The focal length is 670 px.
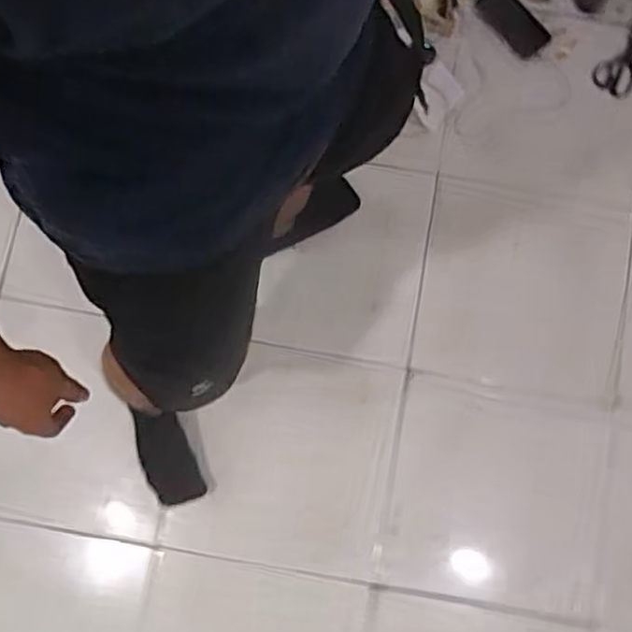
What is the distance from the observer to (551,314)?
131.4 centimetres

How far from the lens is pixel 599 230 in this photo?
1.337m

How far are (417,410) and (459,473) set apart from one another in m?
0.141

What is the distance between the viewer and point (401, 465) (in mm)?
1246

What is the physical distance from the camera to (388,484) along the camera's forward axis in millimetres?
1236

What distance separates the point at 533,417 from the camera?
1.284m

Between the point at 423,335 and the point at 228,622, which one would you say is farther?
the point at 423,335

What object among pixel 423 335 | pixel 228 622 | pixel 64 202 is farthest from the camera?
pixel 423 335

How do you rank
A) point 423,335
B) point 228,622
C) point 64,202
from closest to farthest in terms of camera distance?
1. point 64,202
2. point 228,622
3. point 423,335

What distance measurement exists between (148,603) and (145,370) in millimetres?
679

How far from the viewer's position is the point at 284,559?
4.000 feet

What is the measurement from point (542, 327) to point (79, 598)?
1004 millimetres

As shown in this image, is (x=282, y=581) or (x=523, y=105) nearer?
(x=282, y=581)

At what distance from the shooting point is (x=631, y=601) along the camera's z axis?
1200mm

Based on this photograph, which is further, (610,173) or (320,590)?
(610,173)

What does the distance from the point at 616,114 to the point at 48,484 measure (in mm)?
1323

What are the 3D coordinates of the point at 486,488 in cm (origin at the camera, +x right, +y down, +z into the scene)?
(32.2, 32.6, 126.0)

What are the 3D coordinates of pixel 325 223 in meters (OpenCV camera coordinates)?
(0.019, -0.181, 1.329)

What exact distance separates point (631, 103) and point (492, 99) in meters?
0.279

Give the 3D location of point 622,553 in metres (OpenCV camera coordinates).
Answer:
(0.561, 0.434, 1.221)

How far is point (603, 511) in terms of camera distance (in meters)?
1.238

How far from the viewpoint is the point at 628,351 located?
1.291 metres

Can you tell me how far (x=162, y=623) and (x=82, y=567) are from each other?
17.9cm
